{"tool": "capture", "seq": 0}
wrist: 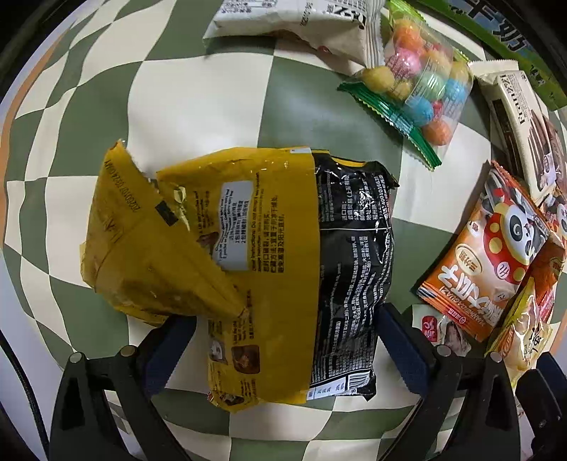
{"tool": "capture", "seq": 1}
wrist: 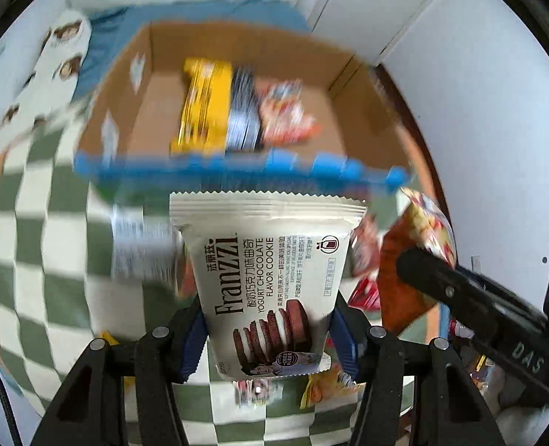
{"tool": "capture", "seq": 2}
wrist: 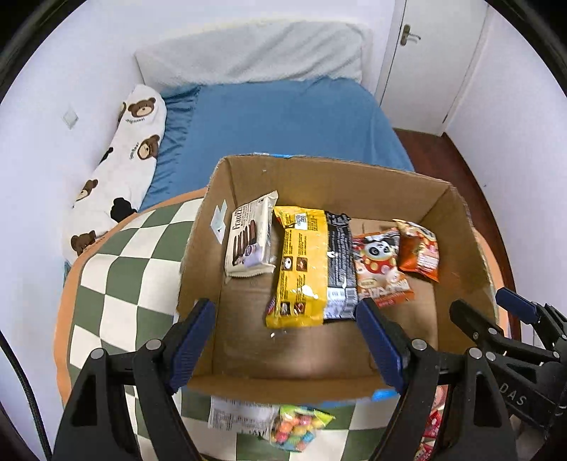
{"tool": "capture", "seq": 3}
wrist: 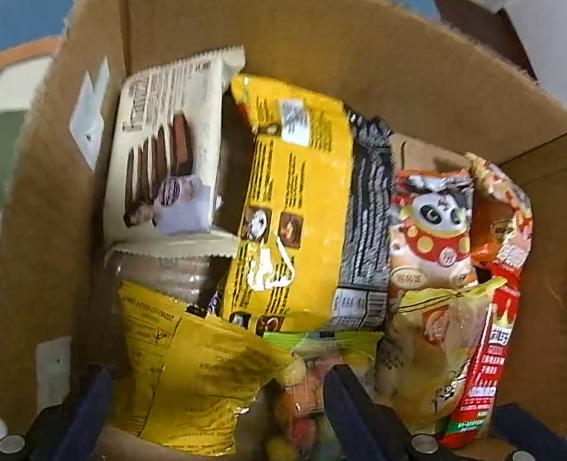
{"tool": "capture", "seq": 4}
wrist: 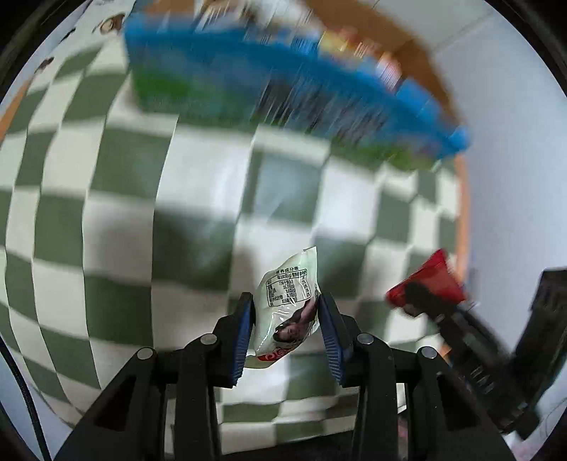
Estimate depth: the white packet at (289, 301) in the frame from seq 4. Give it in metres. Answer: 0.118 m
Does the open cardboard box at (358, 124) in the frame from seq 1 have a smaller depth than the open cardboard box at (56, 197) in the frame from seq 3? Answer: No
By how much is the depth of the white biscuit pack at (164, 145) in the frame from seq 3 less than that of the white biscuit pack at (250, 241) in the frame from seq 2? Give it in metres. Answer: 0.087 m
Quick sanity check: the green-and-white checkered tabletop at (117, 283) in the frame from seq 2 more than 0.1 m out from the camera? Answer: Yes
